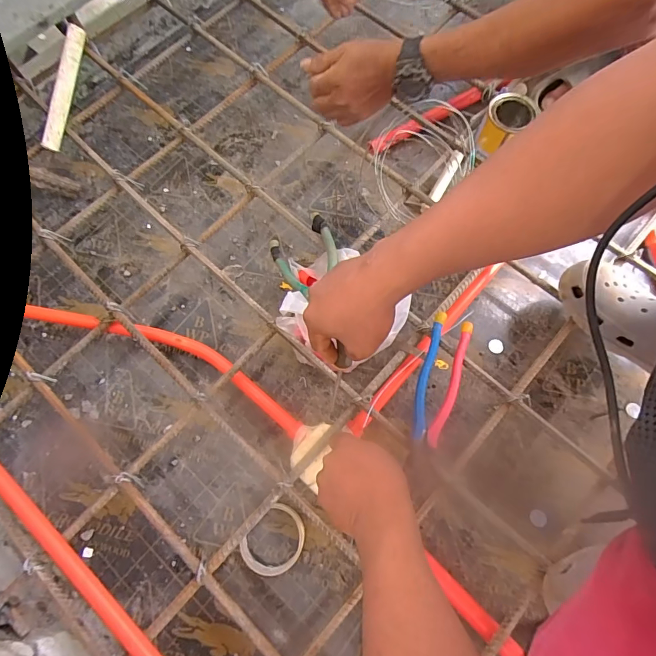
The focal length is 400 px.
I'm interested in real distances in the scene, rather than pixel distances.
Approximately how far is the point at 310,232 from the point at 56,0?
0.592 m

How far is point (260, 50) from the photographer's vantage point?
2.854 feet

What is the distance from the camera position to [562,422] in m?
0.611

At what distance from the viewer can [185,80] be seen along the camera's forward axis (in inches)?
33.25

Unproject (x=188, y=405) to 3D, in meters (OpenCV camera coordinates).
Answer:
(-0.220, 0.123, 0.635)

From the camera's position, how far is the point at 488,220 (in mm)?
309

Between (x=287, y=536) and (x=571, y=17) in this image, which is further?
(x=287, y=536)

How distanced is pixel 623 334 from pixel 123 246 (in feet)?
2.623

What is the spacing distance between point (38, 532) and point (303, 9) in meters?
1.106

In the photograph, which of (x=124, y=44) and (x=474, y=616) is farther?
(x=124, y=44)

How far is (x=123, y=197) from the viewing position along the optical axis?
29.17 inches

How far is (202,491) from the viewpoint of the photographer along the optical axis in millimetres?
587

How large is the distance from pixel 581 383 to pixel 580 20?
47.6 cm

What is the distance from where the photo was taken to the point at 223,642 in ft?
1.737

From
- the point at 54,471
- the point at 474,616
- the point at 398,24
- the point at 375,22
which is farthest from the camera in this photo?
the point at 398,24

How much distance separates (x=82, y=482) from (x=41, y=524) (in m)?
0.088

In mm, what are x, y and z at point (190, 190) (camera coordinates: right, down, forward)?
(-259, -259, 754)

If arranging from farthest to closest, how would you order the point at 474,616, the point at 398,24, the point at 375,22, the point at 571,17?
the point at 398,24
the point at 375,22
the point at 474,616
the point at 571,17

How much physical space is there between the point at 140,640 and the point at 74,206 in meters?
0.705

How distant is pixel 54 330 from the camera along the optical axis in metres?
0.665

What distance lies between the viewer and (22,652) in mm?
470

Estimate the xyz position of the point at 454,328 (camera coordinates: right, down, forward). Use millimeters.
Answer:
(184, 0, 585)

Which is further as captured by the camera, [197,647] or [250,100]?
[250,100]
